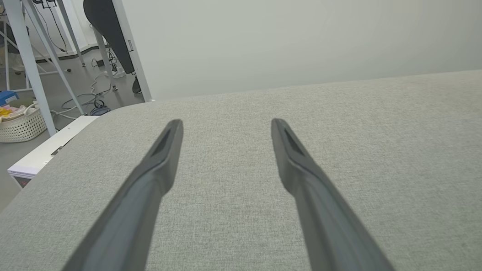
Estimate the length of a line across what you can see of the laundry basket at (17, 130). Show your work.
Actual size ≈ 13.7 cm
Opposite edges: (12, 118), (23, 141)
Size in pixels = √((23 - 12)² + (141 - 118)²) = 25 px
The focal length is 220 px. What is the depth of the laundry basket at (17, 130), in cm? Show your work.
Distance = focal length · actual size / size in pixels = 220 · 13.7 / 25 = 120.6 cm
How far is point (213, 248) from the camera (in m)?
0.209
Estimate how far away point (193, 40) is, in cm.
69.1
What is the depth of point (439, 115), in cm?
31.5
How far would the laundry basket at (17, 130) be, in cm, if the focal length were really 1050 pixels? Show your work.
Distance = focal length · actual size / size in pixels = 1050 · 13.7 / 25 = 575.4 cm
